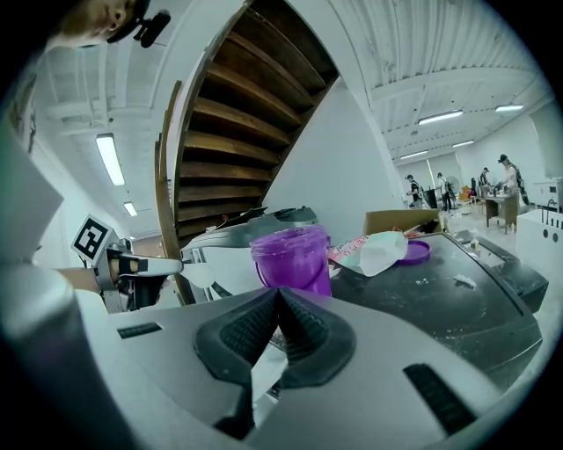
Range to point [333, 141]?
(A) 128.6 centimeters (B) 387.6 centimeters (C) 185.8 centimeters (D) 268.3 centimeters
(A)
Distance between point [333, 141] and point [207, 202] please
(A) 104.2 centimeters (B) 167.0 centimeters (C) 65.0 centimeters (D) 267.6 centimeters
(B)
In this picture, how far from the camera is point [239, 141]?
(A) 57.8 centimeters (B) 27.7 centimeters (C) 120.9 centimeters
(C)
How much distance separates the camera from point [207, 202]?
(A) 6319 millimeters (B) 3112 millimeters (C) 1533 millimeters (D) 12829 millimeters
(C)
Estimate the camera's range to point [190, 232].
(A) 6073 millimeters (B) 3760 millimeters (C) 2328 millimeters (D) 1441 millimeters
(D)
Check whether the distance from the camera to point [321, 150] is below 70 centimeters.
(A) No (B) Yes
(A)
